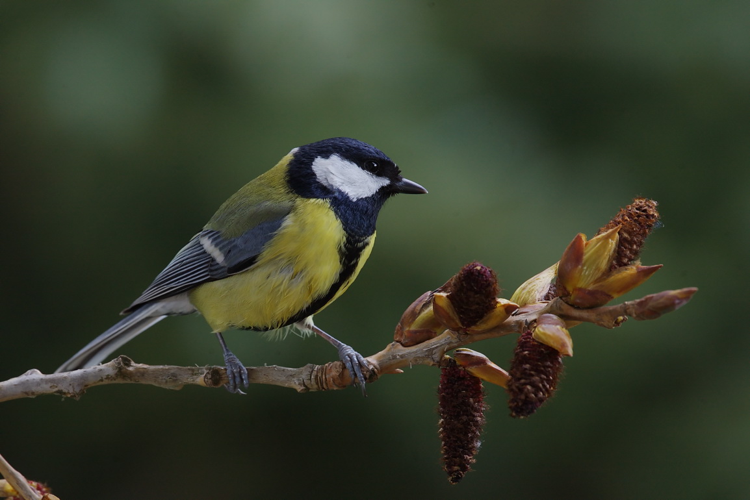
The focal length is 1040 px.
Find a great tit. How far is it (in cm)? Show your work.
Position in the image: (271, 254)
Opposite edges: (58, 371), (398, 167)
Span in pixels = sqrt((398 - 58)^2 + (371 - 167)^2) = 397 px
Actual span: about 12.1 cm
Distance from the camera = focal length * actual span / span in pixels = 1040 * 12.1 / 397 = 31.7 cm
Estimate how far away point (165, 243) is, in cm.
40.4
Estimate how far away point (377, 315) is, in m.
0.383
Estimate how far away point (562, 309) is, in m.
0.220
